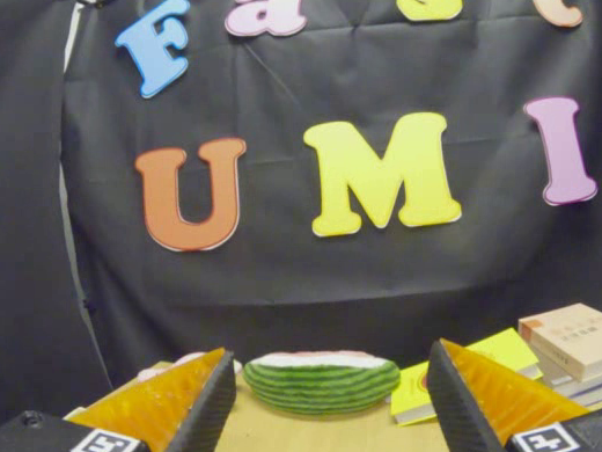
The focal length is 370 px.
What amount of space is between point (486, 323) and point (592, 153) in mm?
528

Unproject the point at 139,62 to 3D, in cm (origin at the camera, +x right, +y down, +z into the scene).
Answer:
(-46.3, -51.4, 87.9)

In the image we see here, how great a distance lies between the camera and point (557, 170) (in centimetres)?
68.9

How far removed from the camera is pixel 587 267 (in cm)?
68.8

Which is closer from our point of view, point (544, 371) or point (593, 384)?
point (593, 384)

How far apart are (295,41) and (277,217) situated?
19.14 inches

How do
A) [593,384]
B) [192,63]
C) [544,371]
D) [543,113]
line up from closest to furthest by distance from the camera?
[593,384]
[544,371]
[543,113]
[192,63]

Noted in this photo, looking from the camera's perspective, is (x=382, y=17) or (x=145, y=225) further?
(x=145, y=225)

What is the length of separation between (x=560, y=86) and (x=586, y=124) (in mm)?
122

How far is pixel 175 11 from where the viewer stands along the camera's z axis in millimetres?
849

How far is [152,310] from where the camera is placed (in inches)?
36.14

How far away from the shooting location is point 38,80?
0.78 meters

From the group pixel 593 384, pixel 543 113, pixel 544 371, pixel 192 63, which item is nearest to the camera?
pixel 593 384

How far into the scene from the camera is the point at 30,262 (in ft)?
2.65

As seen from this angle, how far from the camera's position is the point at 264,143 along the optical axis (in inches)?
32.60

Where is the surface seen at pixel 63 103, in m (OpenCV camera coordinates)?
(-0.719, -0.398, 0.887)

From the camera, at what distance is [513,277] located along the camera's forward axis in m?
0.73

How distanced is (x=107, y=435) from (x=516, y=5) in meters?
1.09

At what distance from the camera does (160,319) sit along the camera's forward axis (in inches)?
36.03

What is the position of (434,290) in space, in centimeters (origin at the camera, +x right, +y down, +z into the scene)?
(28.7, 16.3, 76.3)

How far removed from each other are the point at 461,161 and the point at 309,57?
444mm

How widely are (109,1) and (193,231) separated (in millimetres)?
941
